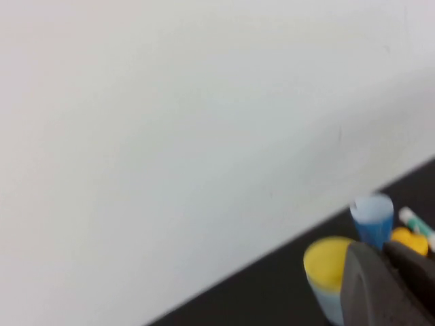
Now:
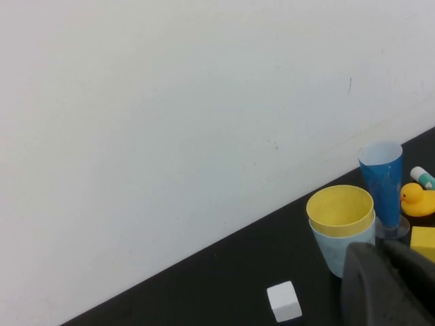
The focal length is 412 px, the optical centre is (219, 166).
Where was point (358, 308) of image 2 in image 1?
on the gripper
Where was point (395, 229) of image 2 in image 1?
hidden
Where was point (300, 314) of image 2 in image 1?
out of view
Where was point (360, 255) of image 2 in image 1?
on the gripper
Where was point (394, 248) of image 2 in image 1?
on the gripper
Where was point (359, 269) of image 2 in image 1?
on the gripper
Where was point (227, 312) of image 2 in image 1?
out of view
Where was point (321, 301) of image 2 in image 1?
out of view
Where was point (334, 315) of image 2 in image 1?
out of view
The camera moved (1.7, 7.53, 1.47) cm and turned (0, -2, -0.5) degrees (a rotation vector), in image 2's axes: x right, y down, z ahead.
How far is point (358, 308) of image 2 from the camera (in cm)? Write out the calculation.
Match in image 1: it moves with the camera, so can't triangulate
Depth ≈ 10.0 cm
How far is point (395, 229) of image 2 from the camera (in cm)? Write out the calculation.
Match in image 1: hidden, so can't triangulate
Depth ≈ 59.5 cm
